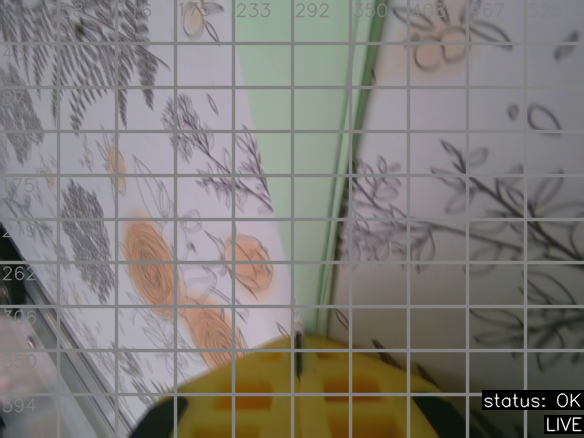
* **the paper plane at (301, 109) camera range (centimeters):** 7.6
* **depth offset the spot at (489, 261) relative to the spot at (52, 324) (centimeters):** -19.9
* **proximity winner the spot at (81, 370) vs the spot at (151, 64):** spot at (151, 64)
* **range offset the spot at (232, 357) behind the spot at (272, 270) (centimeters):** 2.2
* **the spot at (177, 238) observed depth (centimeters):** 12.1
